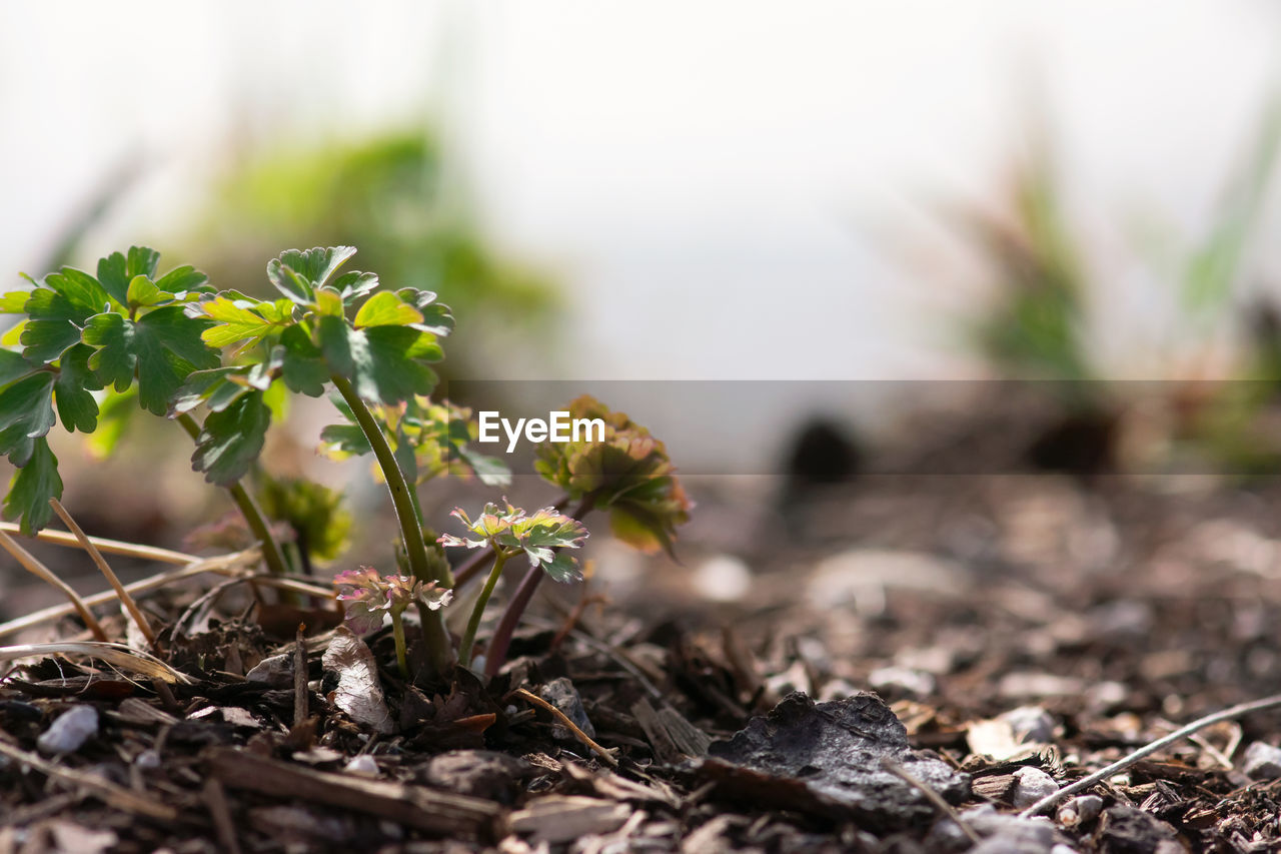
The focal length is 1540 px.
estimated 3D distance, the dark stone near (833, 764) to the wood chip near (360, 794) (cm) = 8
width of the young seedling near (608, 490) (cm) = 3
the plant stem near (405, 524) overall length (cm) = 5
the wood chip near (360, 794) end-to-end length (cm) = 4
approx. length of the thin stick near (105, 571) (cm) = 3
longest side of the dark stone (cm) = 4
